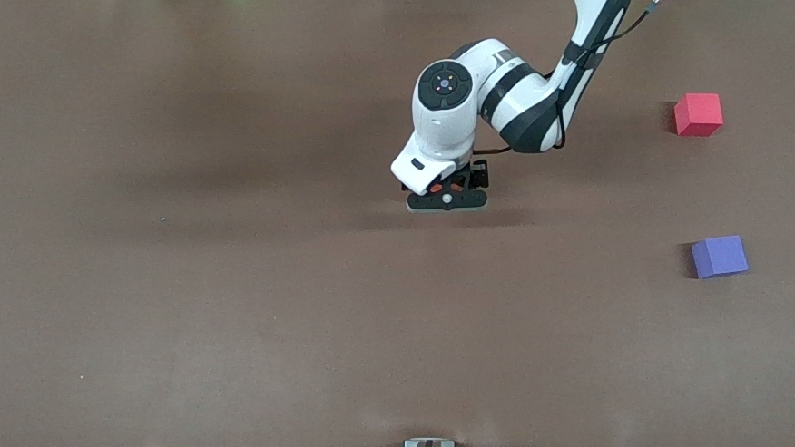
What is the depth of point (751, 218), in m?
1.09
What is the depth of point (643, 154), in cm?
113.6
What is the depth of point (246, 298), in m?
1.06
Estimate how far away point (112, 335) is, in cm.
103.9
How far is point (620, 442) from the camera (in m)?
0.96
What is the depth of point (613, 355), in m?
1.01
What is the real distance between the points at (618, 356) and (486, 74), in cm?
55.3
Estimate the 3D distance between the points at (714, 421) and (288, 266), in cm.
76.1
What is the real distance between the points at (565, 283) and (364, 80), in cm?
55.1
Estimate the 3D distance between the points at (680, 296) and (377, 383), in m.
0.54
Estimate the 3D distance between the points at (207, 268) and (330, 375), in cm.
29.6
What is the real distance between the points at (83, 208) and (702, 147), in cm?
117.4
